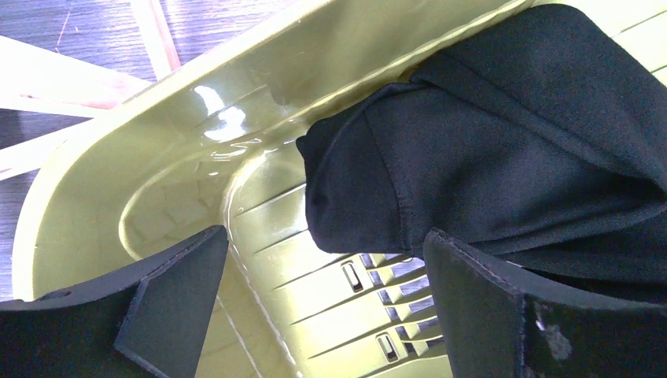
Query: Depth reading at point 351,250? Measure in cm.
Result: Roughly 23.0 cm.
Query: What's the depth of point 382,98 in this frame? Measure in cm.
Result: Roughly 20.6 cm.
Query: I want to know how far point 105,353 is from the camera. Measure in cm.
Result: Roughly 7.0 cm.
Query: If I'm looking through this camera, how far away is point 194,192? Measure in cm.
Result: Roughly 21.2 cm.
